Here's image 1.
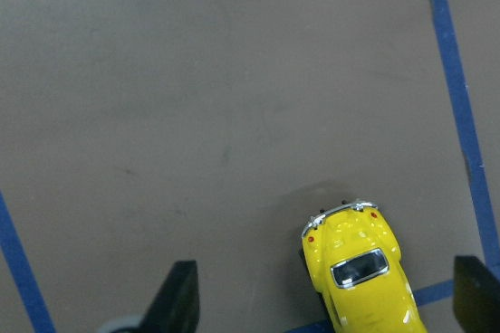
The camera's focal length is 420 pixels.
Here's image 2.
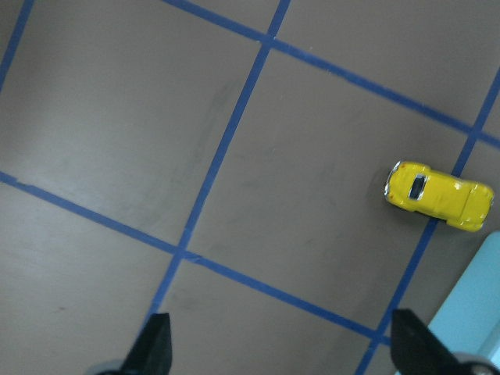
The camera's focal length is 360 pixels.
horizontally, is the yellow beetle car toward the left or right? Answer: right
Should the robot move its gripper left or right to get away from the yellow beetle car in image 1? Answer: left
